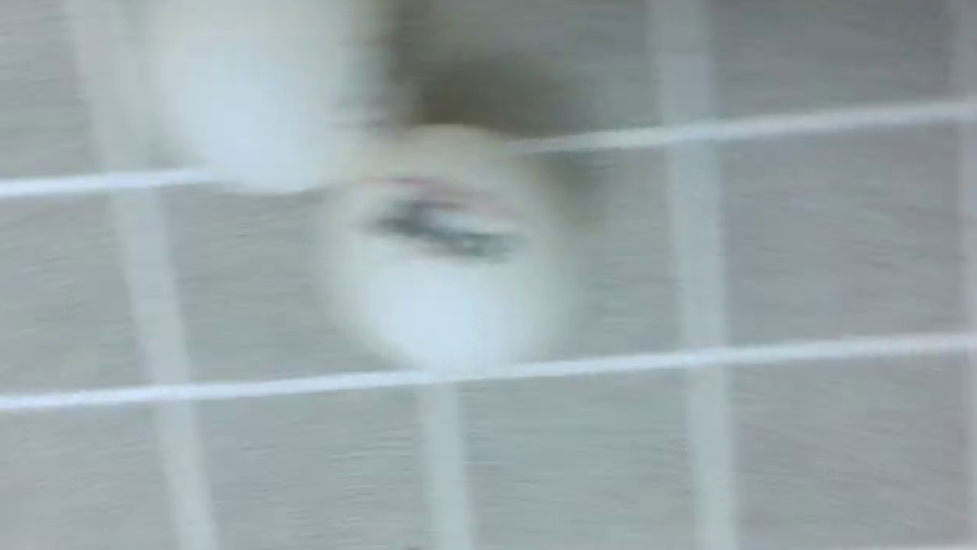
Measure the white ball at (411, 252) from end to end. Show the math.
Real size ≈ 3.7 cm
Edge pixels: (322, 259), (570, 241)
Apparent size = √((570 - 322)² + (259 - 241)²) = 249 px
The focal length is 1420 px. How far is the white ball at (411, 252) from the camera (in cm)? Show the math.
Depth = focal length × real size / apparent size = 1420 × 3.7 / 249 = 21.1 cm
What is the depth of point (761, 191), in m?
0.238
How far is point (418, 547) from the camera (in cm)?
25.9
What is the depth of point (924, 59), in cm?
23.1
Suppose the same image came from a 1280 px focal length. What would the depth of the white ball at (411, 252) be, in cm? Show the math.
Depth = focal length × real size / apparent size = 1280 × 3.7 / 249 = 19.0 cm
